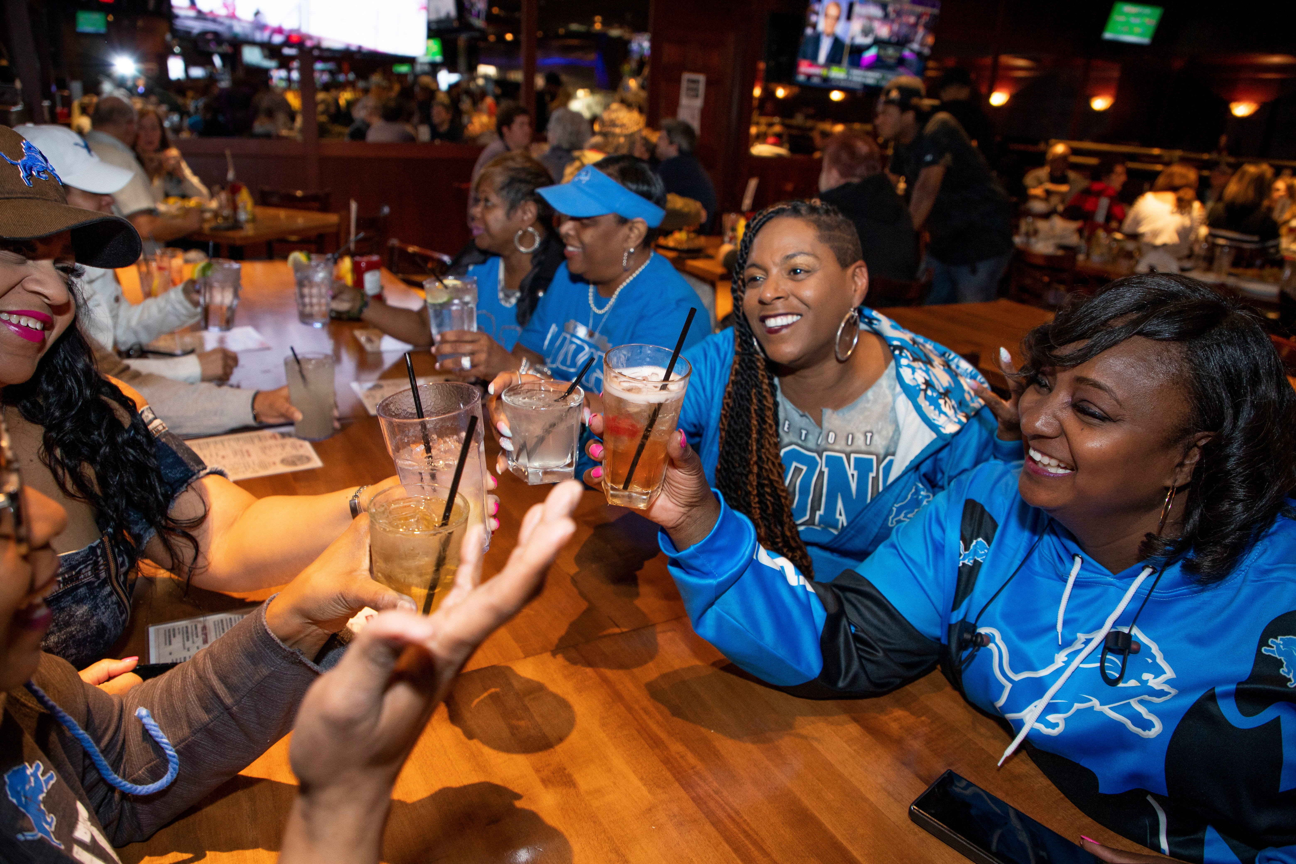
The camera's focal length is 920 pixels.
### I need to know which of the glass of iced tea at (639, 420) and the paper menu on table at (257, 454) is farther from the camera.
paper menu on table

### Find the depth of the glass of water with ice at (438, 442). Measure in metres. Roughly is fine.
0.84

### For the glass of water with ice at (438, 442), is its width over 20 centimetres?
No

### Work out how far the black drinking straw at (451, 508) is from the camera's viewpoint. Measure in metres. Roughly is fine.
0.69

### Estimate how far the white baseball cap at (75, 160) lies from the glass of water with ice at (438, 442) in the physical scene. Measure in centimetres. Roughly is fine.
110

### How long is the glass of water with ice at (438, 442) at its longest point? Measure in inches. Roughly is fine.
6

